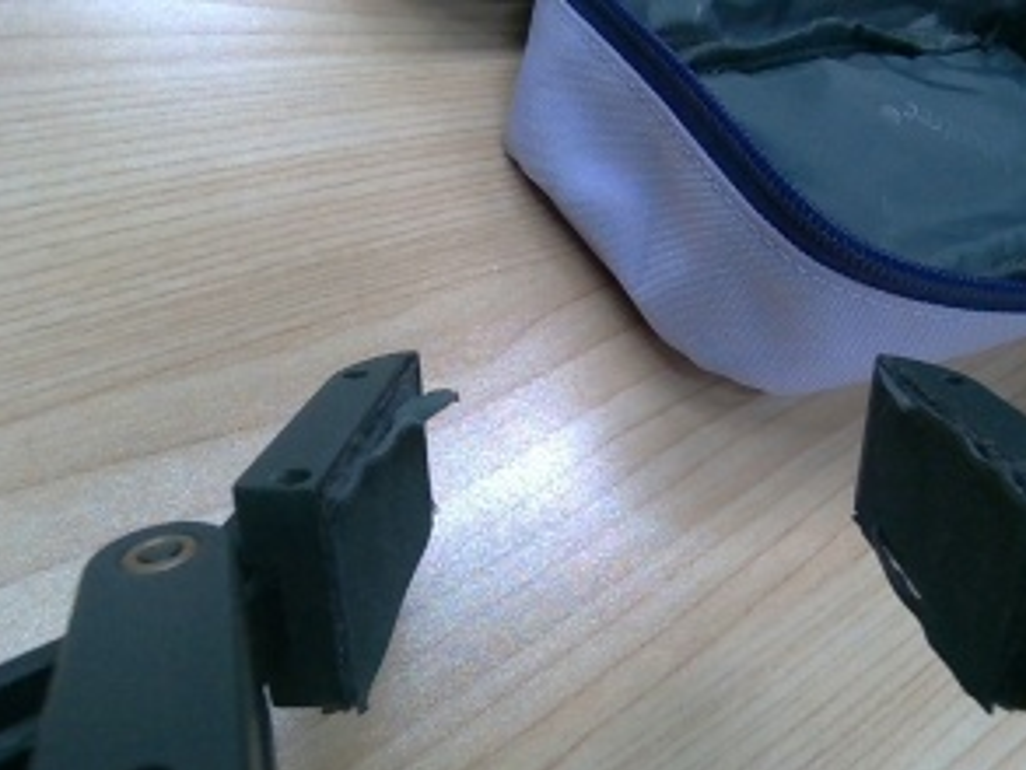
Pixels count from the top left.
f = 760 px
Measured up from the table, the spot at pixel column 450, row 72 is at 0.0 cm.
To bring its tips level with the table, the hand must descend 3.7 cm.
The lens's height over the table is 12.1 cm.
